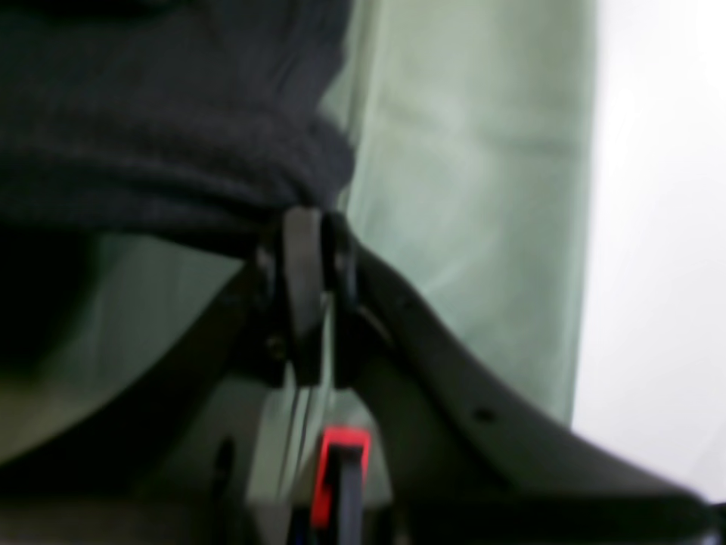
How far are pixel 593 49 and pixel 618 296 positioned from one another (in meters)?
0.176

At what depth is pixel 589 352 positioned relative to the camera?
0.276 meters

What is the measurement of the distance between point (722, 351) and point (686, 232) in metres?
0.085

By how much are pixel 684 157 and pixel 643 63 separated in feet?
0.248

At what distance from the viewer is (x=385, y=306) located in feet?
0.269

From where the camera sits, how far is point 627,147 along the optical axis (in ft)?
1.013

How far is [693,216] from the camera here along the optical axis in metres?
0.319

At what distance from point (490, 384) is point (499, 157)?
0.770 ft

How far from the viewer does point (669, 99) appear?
1.080 feet

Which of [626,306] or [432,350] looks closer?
[432,350]

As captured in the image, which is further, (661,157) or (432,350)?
(661,157)

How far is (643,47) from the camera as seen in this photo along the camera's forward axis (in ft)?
1.081

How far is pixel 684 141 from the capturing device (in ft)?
1.075

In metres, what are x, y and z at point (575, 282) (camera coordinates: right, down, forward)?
(0.134, 0.007, 0.279)

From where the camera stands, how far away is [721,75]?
0.353 meters

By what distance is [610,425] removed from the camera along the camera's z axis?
272 mm

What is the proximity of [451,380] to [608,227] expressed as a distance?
276 millimetres

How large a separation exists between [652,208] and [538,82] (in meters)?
0.118

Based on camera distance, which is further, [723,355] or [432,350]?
[723,355]

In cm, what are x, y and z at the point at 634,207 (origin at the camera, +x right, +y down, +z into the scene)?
(18.3, -4.4, 30.3)

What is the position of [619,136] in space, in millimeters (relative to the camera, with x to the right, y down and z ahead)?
(177, -95, 308)
